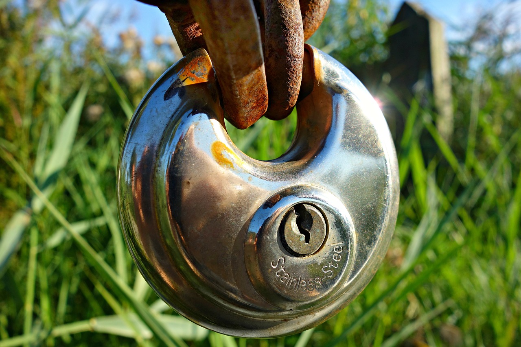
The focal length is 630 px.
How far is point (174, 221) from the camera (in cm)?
14.0
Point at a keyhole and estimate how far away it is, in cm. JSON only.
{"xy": [303, 221], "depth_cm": 15.4}
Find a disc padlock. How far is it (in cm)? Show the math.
Pixel: (257, 206)
Edges: (117, 195), (397, 210)
Size in the image = √((397 - 117)² + (210 - 195)²) = 280 px
Physical size ≈ 6.6 cm
Depth = focal length × physical size / size in the image = 630 × 6.6 / 280 = 14.8 cm
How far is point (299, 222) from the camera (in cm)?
15.3
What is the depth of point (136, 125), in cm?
14.5
